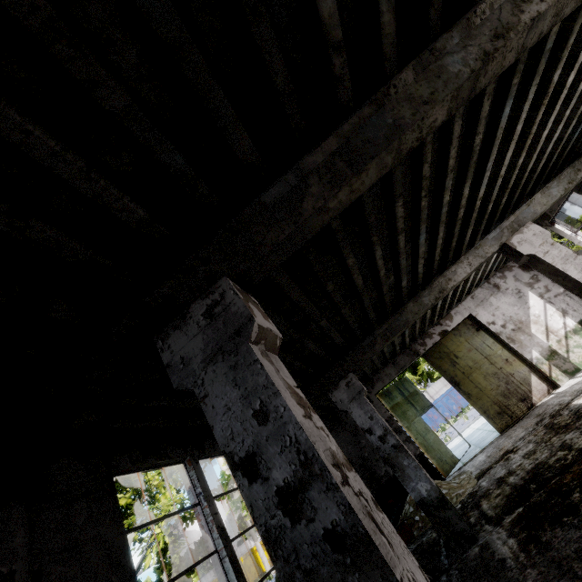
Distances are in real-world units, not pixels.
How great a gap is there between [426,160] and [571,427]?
768 cm

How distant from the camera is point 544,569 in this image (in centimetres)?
382

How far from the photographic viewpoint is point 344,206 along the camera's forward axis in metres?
2.78

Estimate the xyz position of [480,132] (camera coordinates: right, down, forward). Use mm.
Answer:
(2830, -2369, 4344)

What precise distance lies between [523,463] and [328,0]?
9.91 meters

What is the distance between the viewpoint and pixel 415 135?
8.72 feet

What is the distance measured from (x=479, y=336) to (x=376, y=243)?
1065cm

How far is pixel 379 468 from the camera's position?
1184 cm

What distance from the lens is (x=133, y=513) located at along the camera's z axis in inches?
330

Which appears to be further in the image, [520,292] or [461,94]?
[520,292]

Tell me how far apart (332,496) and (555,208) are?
12.4 meters

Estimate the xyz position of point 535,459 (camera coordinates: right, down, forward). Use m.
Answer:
(5.83, 4.03, 6.95)

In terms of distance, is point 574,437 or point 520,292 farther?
point 520,292

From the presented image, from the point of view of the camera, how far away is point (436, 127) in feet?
9.05

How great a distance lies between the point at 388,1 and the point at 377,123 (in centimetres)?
84

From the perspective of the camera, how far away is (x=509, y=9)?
2.55 m

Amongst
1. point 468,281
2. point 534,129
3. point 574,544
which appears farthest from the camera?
point 468,281

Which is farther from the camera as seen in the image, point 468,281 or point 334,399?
point 468,281

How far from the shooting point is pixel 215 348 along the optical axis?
88.6 inches

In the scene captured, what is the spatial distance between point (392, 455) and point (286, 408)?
606cm

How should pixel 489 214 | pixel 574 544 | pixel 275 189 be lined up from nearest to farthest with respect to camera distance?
pixel 275 189 < pixel 574 544 < pixel 489 214

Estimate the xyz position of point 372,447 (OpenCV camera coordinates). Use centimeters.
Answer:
(341, 658, 1220)

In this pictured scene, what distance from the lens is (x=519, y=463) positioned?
743 cm
